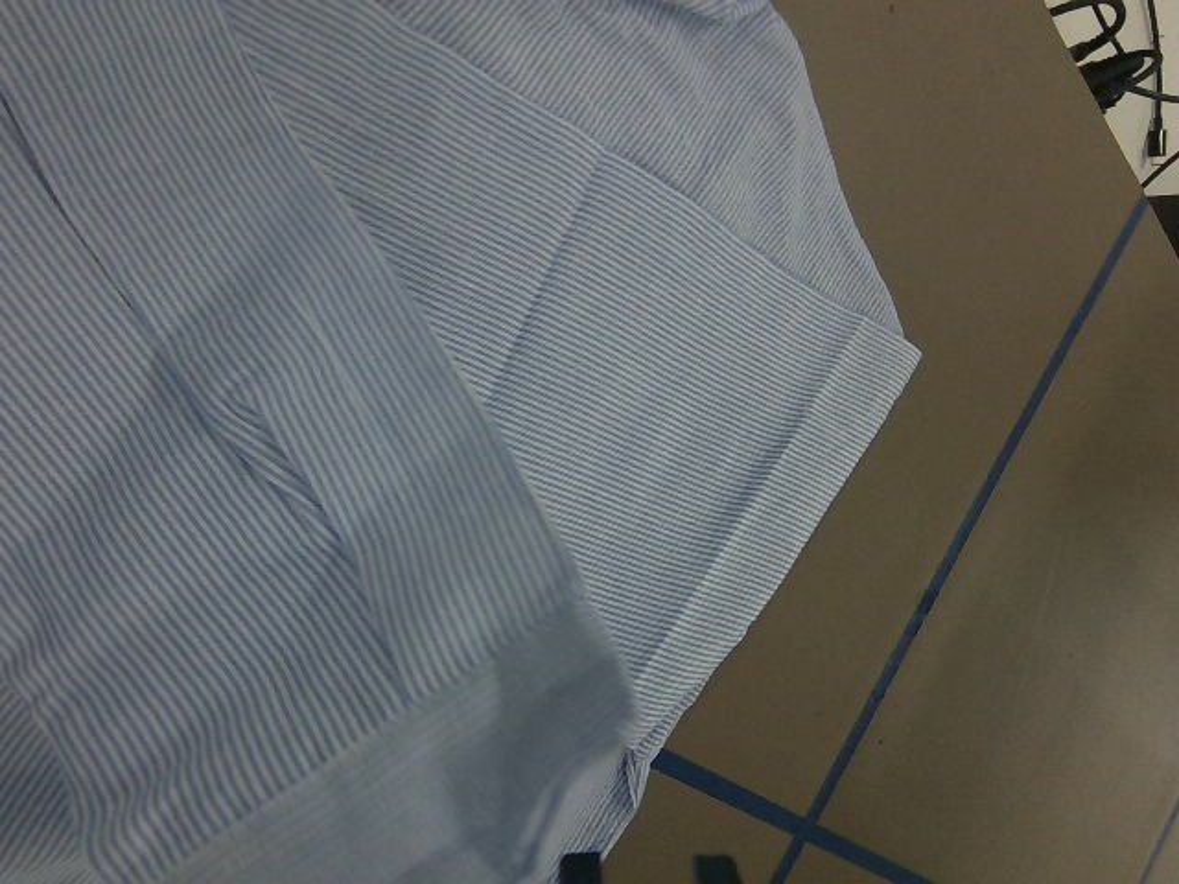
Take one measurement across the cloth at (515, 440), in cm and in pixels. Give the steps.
Physical size ≈ 32.3 cm
Endpoints: (17, 440), (870, 440)
Size in pixels = 870 - 17 = 853 px
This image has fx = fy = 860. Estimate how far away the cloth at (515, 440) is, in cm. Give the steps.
Distance = focal length * physical size / size in pixels = 860 * 32.3 / 853 = 32.6 cm
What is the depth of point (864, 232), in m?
0.379
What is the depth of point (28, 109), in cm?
21.3
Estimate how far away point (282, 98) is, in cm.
24.5
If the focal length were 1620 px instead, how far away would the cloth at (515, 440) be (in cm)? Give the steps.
Distance = focal length * physical size / size in pixels = 1620 * 32.3 / 853 = 61.3 cm
